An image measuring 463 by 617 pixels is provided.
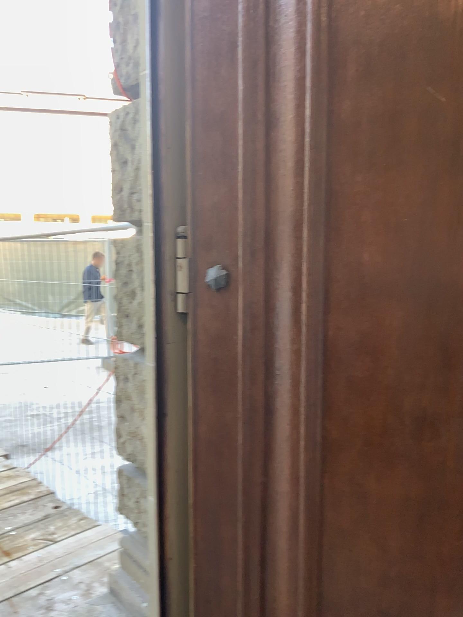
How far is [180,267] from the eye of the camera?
4.45 ft

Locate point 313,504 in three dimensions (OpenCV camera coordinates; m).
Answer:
(0.20, 0.49, 1.25)

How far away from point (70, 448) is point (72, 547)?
2089 mm

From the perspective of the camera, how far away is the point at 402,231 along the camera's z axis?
112 centimetres

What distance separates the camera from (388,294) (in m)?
1.15

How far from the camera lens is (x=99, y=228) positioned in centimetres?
287

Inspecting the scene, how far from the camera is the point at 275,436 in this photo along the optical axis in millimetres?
1285

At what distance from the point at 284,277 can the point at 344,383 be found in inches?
11.2

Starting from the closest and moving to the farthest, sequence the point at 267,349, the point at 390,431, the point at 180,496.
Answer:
the point at 390,431, the point at 267,349, the point at 180,496

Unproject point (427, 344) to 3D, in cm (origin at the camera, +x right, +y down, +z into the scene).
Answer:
(43, 9, 113)

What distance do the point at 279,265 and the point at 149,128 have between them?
0.52m

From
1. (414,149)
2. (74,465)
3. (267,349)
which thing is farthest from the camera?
(74,465)

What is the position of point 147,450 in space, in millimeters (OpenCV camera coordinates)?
(-329, 588, 2031)

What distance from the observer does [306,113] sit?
3.77 feet

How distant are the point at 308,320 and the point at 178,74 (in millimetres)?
703

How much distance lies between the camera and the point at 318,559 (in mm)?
1267

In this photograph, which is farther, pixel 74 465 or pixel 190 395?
pixel 74 465

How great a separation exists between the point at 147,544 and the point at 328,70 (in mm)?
1594

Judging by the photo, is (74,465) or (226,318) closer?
(226,318)

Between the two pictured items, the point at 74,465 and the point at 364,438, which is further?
the point at 74,465

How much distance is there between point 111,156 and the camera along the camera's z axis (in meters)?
2.06

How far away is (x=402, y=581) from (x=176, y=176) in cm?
113

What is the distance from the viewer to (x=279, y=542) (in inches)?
51.5
